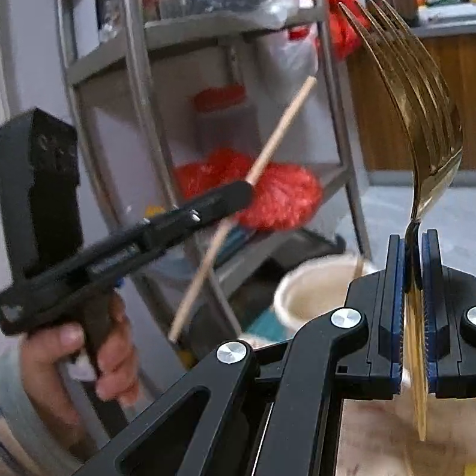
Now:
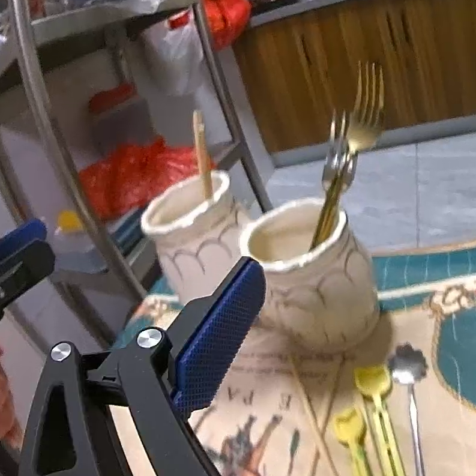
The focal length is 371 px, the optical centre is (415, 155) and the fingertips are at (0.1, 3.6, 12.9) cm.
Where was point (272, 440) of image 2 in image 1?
out of view
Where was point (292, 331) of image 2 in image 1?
[403, 417]
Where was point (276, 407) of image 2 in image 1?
out of view
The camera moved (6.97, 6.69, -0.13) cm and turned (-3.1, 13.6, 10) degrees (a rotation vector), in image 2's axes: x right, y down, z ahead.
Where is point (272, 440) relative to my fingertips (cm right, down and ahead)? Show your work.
Same point in image 1: out of view, so can't triangulate
Depth by eye ≈ 18.2 cm
Right of the camera ≈ -9.7 cm
Down from the camera ≈ 19.4 cm
Offset = (right, down, depth) - fingertips = (-9.7, 19.4, 18.2) - (0.1, 3.6, 12.9) = (-9.8, 15.8, 5.3) cm
Between the fingers? no
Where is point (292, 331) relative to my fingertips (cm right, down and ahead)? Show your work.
Same point in image 1: (403, 417)
Lens distortion: too large to triangulate
Depth by eye ≈ 23.0 cm
Right of the camera ≈ -8.7 cm
Down from the camera ≈ 12.4 cm
Offset = (right, down, depth) - fingertips = (-8.7, 12.4, 23.0) - (0.1, 3.6, 12.9) = (-8.8, 8.8, 10.1) cm
Between the fingers? no
